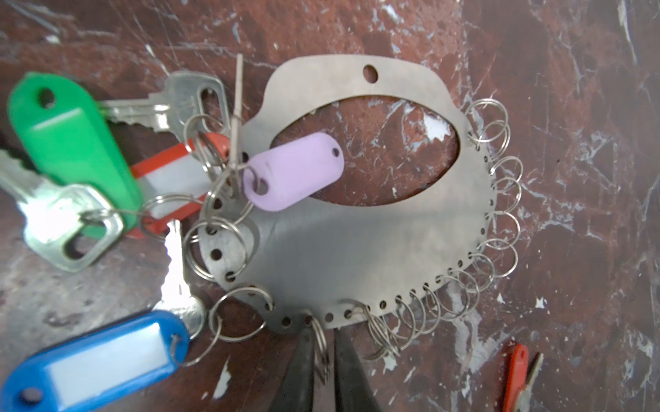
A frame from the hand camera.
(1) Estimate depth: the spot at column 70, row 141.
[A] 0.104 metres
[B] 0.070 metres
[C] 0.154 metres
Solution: B
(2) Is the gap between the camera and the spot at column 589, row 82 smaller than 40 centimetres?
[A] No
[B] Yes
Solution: B
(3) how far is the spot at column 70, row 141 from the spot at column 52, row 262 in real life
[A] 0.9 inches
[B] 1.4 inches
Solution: B
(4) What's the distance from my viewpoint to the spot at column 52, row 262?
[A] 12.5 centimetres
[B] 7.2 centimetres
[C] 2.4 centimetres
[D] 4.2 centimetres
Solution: B
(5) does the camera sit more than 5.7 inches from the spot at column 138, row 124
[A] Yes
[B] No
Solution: B
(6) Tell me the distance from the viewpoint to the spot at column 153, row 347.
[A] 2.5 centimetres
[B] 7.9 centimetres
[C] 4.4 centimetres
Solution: B
